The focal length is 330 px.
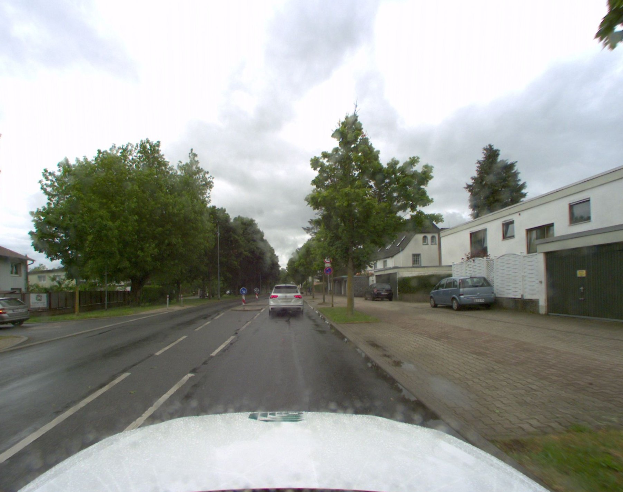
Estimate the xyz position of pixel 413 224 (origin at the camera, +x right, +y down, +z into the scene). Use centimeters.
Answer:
(456, -88, 1636)

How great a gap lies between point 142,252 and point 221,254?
1691cm

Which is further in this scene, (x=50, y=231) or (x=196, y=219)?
(x=196, y=219)

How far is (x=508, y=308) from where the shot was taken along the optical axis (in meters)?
15.6

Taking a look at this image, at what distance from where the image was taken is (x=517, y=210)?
82.5 feet

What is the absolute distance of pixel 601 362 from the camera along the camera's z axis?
19.8ft

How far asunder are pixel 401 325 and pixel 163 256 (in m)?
23.4

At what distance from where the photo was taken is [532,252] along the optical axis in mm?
14559

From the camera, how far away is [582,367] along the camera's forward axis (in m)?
5.73

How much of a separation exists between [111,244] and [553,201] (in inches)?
1051

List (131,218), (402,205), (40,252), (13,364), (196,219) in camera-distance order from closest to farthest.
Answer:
1. (13,364)
2. (402,205)
3. (40,252)
4. (131,218)
5. (196,219)

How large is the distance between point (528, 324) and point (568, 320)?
1.56m

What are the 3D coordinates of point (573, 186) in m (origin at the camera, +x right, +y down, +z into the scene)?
(14.09, -3.06, 20.72)

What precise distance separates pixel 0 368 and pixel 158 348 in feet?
9.60

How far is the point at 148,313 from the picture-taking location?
59.9 ft

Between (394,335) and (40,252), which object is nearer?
(394,335)

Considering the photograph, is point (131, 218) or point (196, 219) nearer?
point (131, 218)

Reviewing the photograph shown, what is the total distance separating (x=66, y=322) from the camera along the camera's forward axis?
14942 millimetres

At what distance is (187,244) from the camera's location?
28081 mm

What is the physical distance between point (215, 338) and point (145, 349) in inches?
82.9

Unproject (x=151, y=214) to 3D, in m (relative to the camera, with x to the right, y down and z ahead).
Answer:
(-12.49, -2.39, 25.02)

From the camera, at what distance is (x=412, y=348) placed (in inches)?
301

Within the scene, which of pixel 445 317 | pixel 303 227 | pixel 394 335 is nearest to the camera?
pixel 394 335
